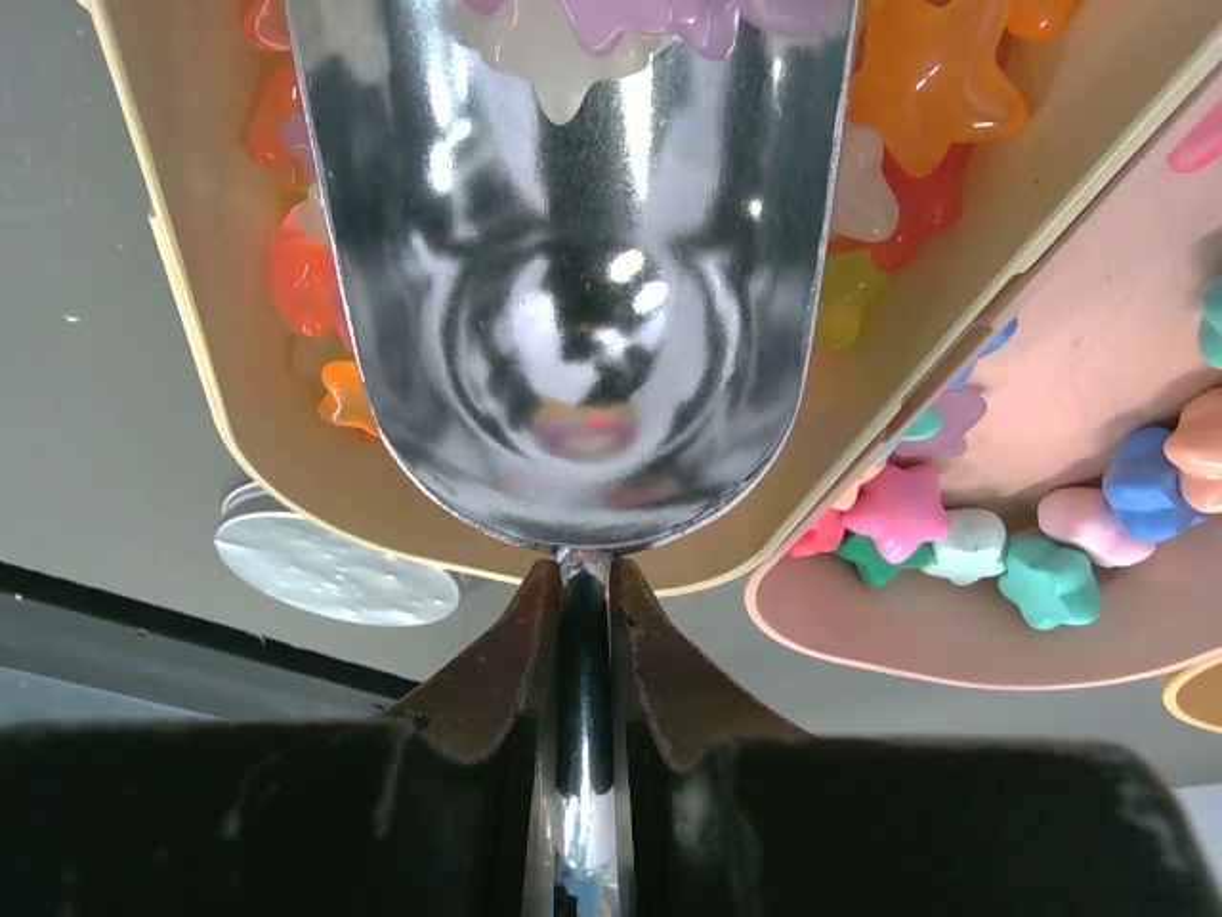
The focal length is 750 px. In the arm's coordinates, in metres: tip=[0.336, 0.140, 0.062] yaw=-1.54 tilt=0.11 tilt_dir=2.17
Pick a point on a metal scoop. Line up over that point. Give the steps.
Metal scoop: at (579, 297)
Going straight down, the gripper lands at: (611, 403)
Offset right in the image ≈ -0.002 m
Offset up in the image ≈ 0.070 m
Image right, in the arm's axes = (cos(yaw), sin(yaw)) = (cos(-1.54), sin(-1.54)) = (0.031, -1.000)
Image up, in the arm's axes = (-sin(yaw), cos(yaw)) = (1.000, 0.031)
Move = offset right · image right + offset up · image up = -0.002 · (0.031, -1.000) + 0.070 · (1.000, 0.031) = (0.070, 0.004) m
Goal = tip + move = (0.336, 0.140) + (0.070, 0.004) = (0.406, 0.144) m
Distance to move = √(0.070² + 0.004²) = 0.070 m
Already lined up (within 0.02 m)? 0.070 ≥ 0.02, so no
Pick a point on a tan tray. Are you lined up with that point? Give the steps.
Tan tray: at (1104, 85)
Going straight down, the gripper lands at: (611, 403)
Offset right in the image ≈ 0.049 m
Offset up in the image ≈ 0.098 m
Image right, in the arm's axes = (cos(yaw), sin(yaw)) = (cos(-1.54), sin(-1.54)) = (0.031, -1.000)
Image up, in the arm's axes = (-sin(yaw), cos(yaw)) = (1.000, 0.031)
Move = offset right · image right + offset up · image up = 0.049 · (0.031, -1.000) + 0.098 · (1.000, 0.031) = (0.100, -0.046) m
Goal = tip + move = (0.336, 0.140) + (0.100, -0.046) = (0.436, 0.094) m
Distance to move = √(0.100² + (-0.046)²) = 0.110 m
Lined up (within 0.02 m)? 0.110 ≥ 0.02, so no
